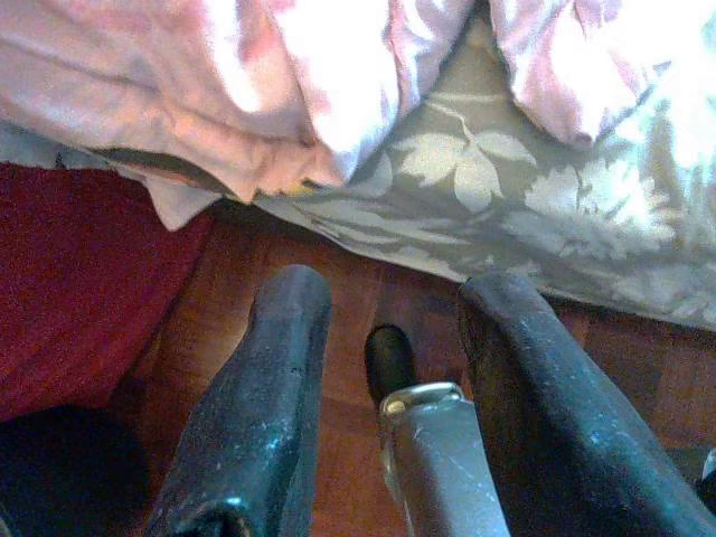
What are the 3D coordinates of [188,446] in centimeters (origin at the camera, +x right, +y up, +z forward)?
(-2.3, -2.4, 5.9)

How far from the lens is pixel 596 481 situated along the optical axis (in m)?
0.053

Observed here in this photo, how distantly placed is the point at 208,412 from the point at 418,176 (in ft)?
0.609

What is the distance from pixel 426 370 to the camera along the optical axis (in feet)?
2.081

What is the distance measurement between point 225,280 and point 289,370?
591 millimetres

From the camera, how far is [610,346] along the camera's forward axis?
65.8cm

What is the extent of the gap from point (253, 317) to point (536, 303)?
0.170ft

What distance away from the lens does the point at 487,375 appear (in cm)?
8.2

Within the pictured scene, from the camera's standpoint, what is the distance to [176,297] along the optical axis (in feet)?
2.008

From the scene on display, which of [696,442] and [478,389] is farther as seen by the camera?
[696,442]

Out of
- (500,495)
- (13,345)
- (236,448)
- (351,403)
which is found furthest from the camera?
(351,403)

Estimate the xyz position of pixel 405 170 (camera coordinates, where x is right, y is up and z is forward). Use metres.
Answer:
(0.023, 0.048, 0.227)

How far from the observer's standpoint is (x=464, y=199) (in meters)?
0.236

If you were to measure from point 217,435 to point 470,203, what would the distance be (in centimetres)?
20.5

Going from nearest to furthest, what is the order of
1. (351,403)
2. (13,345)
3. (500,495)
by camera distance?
(500,495), (13,345), (351,403)

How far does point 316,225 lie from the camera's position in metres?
0.340

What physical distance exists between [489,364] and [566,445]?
0.084 ft

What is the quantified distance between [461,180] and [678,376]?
633 mm

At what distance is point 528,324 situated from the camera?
74 mm

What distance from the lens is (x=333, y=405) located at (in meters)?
0.643

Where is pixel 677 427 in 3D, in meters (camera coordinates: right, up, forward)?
(0.461, -0.235, 0.649)

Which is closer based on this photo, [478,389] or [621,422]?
[621,422]
